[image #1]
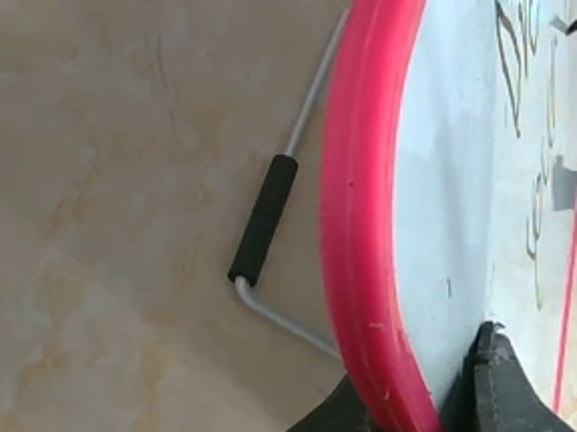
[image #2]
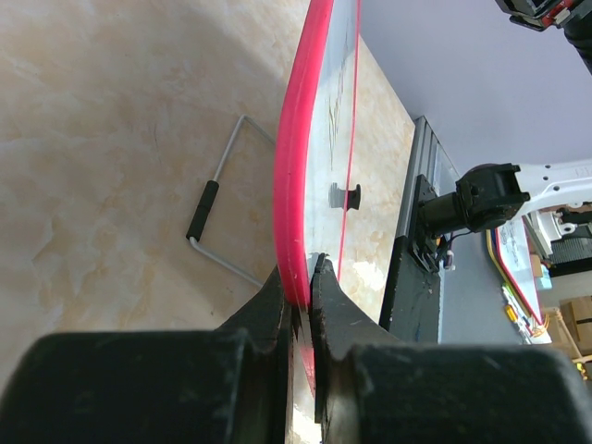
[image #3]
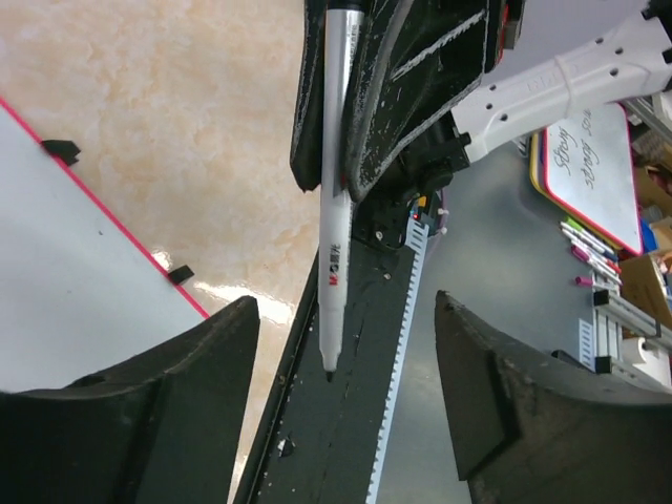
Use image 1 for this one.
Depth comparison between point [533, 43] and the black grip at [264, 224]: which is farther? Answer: The black grip at [264, 224], I'd say.
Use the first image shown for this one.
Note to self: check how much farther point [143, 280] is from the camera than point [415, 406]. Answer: by 16.0 cm
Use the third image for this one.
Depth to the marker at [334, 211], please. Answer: Somewhere near 12.7 cm.
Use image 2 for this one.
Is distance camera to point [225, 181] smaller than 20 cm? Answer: no
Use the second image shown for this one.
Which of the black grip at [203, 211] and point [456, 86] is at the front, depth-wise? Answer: The black grip at [203, 211] is closer.
